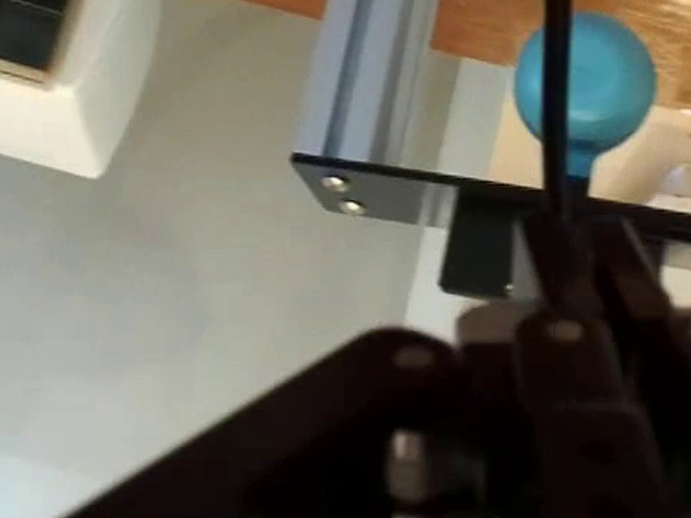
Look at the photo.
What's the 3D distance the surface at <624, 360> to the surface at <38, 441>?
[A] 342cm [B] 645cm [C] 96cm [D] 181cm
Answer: [D]
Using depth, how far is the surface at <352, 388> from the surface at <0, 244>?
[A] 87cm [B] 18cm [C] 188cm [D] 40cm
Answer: [C]
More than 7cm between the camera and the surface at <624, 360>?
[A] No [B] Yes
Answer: [B]
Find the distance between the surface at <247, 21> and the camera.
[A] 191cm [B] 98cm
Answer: [A]
